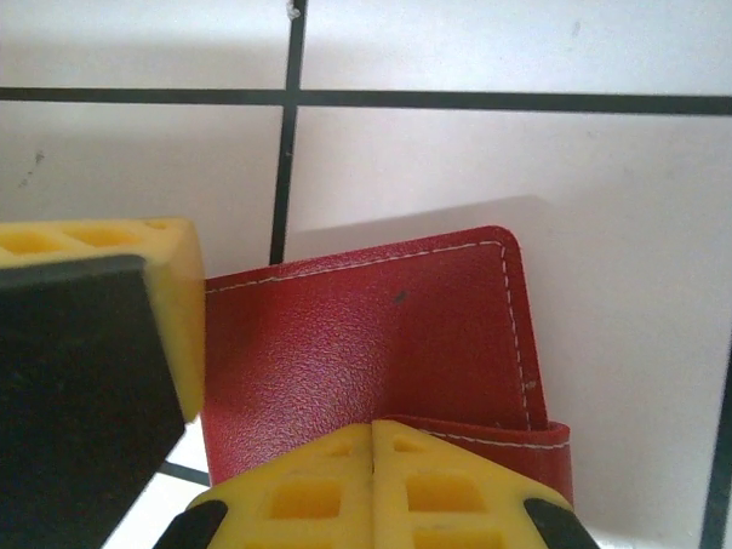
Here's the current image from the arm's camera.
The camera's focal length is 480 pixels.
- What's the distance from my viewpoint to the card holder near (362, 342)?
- 105 mm
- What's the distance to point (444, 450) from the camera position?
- 77 mm
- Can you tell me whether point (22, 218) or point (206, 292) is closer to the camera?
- point (206, 292)
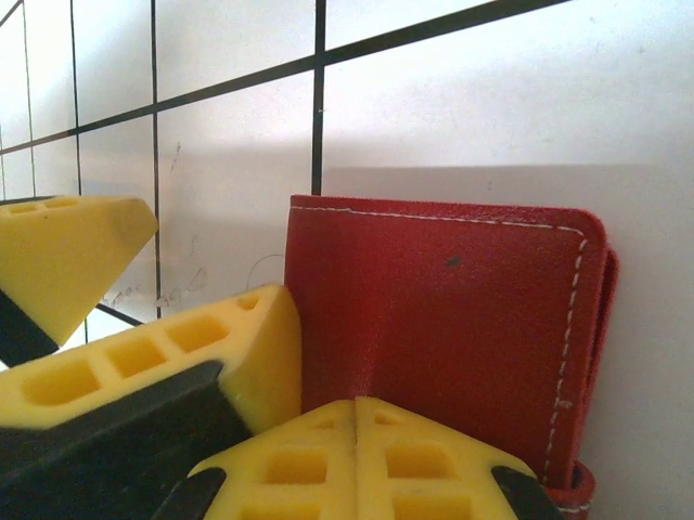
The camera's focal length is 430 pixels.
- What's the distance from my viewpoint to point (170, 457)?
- 66 mm
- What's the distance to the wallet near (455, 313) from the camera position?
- 82 mm
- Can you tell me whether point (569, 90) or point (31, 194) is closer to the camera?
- point (569, 90)
